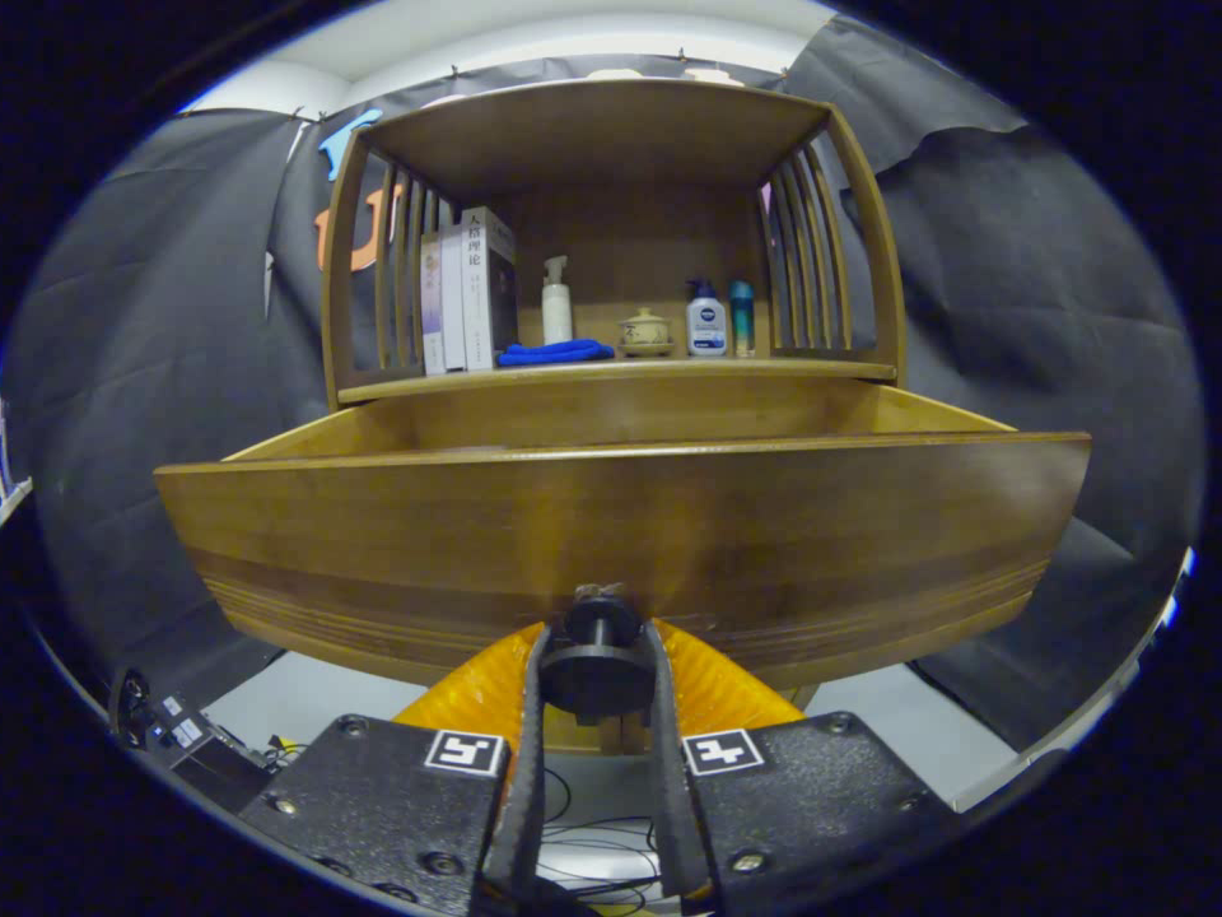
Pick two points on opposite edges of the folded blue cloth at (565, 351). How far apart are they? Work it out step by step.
Actual size ~ 15.6 cm
Edges: (497, 357), (613, 348)
Size in the image = sqrt((613 - 497)**2 + (357 - 348)**2) = 116 px
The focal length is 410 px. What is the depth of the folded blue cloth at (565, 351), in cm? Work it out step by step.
Depth = focal length * actual size / size in the image = 410 * 15.6 / 116 = 55.1 cm
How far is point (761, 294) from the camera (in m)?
0.599
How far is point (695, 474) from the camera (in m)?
0.135
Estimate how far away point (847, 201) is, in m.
0.718
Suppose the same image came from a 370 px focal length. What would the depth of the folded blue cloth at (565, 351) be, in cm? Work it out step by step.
Depth = focal length * actual size / size in the image = 370 * 15.6 / 116 = 49.8 cm
